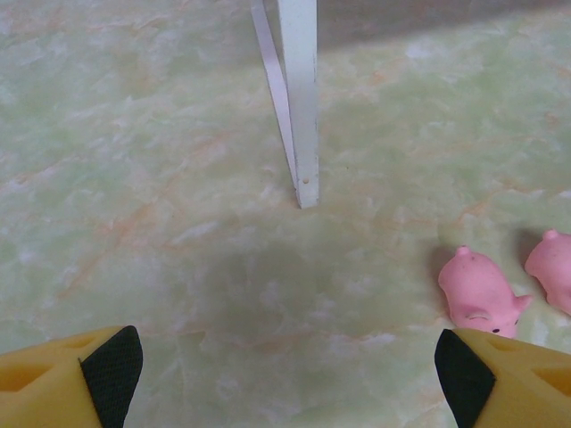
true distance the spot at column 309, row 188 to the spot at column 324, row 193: 3 centimetres
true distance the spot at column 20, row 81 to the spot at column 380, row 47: 30 centimetres
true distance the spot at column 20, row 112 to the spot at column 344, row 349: 30 centimetres
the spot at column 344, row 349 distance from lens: 18 centimetres
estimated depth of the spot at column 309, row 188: 20 centimetres
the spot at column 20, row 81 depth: 29 centimetres
